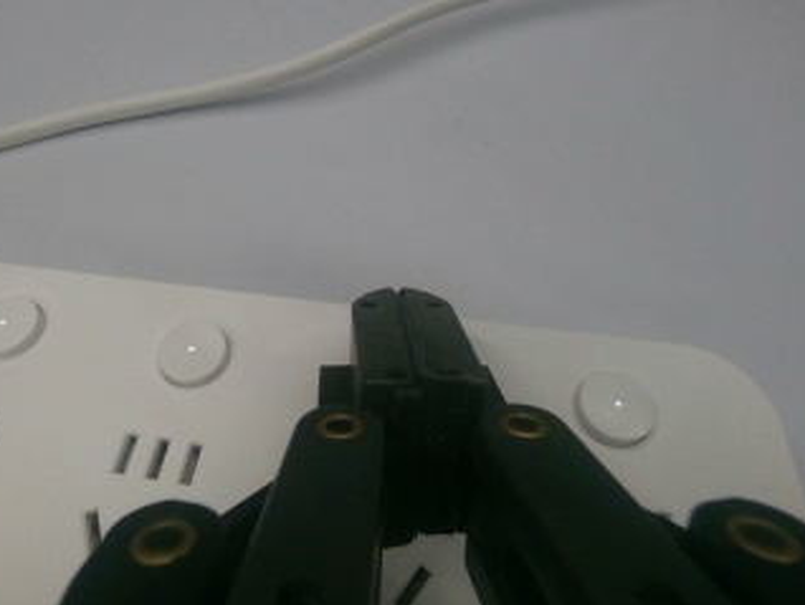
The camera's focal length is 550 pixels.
Am I right that the button is wider than 1.5 inches?
Answer: No
Find the distance between the button and the camera. (Unit: inches)
Answer: Roughly 4.6 inches from the viewpoint.
